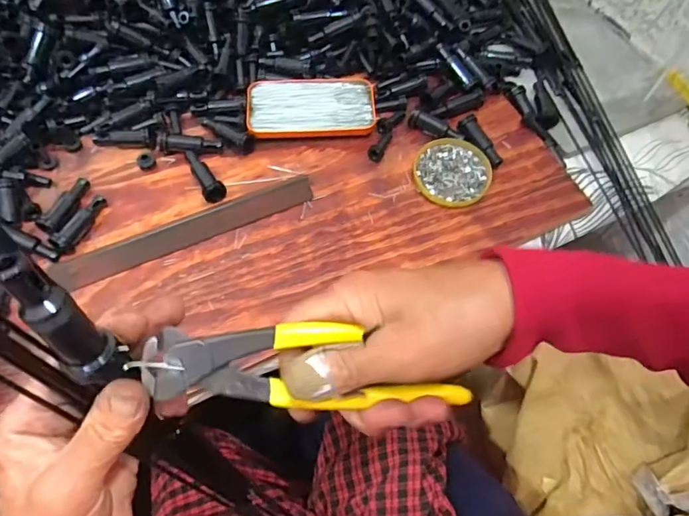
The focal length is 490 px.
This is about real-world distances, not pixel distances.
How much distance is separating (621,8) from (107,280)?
2.385 feet

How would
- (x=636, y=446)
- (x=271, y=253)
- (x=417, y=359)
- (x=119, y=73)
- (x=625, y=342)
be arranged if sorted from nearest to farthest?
(x=417, y=359), (x=625, y=342), (x=271, y=253), (x=119, y=73), (x=636, y=446)

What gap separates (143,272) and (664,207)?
0.717m

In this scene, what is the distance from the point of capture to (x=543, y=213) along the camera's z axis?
53.0cm

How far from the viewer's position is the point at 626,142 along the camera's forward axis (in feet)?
1.994

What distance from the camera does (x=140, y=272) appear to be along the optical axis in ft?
1.595

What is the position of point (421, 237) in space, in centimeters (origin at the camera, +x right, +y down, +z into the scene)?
(8.1, -2.1, 51.4)

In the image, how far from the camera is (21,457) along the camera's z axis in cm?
23.1

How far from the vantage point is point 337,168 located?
547 mm

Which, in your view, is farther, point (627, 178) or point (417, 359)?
point (627, 178)

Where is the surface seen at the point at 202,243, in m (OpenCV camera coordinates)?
(-0.146, -0.015, 0.503)

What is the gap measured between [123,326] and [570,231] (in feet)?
1.594

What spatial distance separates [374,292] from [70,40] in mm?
511

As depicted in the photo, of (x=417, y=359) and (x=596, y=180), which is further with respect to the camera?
(x=596, y=180)

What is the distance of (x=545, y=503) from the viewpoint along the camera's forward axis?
2.366 feet

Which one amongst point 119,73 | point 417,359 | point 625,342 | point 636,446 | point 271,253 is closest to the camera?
point 417,359

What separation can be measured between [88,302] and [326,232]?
0.792ft

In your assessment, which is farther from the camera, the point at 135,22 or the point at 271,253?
the point at 135,22

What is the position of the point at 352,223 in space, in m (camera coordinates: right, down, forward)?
(0.009, -0.037, 0.514)

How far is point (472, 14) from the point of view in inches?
26.07

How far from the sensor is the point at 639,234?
0.531 m

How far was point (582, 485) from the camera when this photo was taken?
703mm

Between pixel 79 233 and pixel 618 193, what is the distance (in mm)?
582
